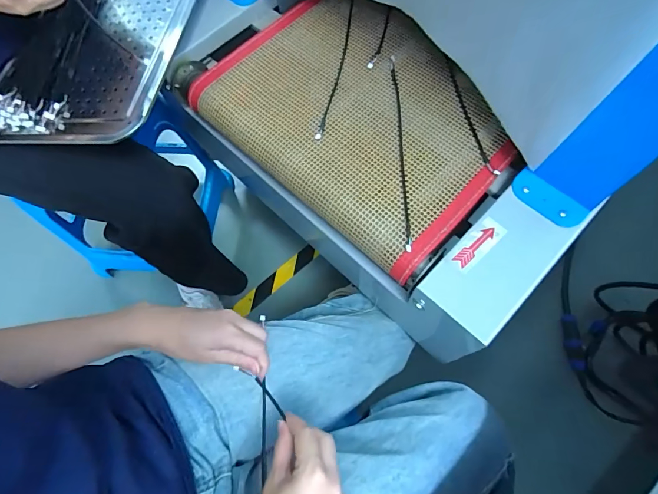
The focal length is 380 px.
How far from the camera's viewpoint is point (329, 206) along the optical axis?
0.45 m

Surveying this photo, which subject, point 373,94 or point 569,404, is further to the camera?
point 569,404

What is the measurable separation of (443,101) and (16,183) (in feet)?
2.03

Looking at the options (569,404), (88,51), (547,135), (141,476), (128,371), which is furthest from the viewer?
(569,404)

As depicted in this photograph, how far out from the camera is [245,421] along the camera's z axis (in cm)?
42.8

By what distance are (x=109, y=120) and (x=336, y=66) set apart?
0.30m

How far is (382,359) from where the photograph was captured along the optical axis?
513mm

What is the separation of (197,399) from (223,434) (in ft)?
0.16

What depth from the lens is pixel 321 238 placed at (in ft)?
1.71

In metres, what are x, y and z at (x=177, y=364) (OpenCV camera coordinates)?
(-0.174, 0.134, 0.431)

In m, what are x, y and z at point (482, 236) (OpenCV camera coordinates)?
(0.163, -0.011, 0.399)

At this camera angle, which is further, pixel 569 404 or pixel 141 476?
pixel 569 404

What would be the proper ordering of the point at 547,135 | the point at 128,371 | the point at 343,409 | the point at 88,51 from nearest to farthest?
the point at 547,135 → the point at 128,371 → the point at 343,409 → the point at 88,51

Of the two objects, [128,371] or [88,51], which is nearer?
[128,371]

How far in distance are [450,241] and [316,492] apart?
26.7 centimetres

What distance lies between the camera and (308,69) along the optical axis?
0.52 metres

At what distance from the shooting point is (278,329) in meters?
0.50

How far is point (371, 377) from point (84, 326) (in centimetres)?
33.9

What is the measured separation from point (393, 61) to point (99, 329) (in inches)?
18.66

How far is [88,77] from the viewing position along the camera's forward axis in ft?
1.74

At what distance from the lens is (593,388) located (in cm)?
87.5

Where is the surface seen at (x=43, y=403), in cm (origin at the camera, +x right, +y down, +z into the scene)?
(-23.3, 12.8, 30.8)

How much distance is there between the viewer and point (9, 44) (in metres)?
0.54
